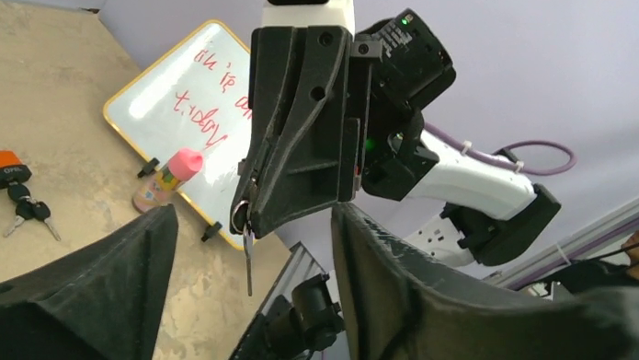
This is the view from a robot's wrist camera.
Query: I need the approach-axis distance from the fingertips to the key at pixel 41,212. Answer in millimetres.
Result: 179mm ahead.
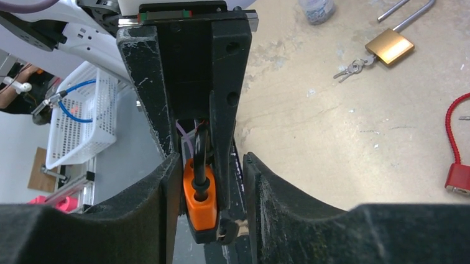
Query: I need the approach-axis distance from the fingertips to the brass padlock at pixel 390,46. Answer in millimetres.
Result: 291mm ahead.
